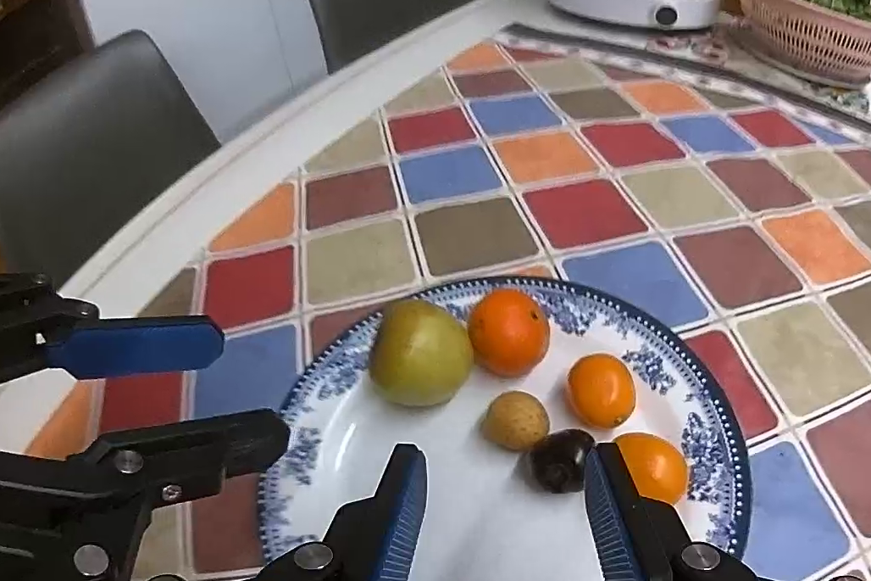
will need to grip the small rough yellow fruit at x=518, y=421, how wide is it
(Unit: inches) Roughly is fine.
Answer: 1 inch
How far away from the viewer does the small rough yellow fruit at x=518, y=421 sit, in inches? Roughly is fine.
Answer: 9 inches
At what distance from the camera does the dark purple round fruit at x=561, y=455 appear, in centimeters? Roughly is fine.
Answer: 20 centimeters
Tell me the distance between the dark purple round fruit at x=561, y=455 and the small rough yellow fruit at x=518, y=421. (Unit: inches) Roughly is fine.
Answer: 1 inch
